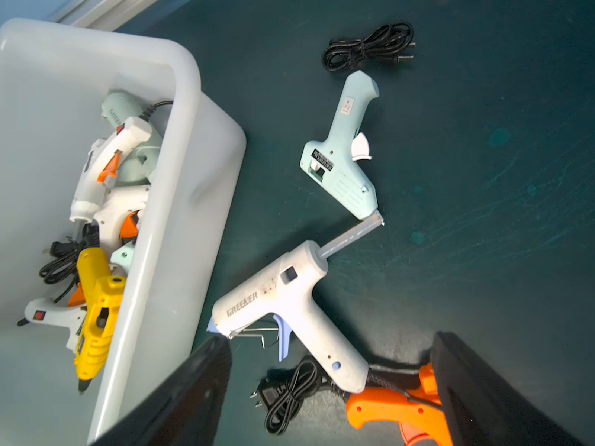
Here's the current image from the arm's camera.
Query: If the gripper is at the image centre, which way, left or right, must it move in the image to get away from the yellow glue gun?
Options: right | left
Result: right
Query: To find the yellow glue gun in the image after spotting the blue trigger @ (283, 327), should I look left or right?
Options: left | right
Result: left
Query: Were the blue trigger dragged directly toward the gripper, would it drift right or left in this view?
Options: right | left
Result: right
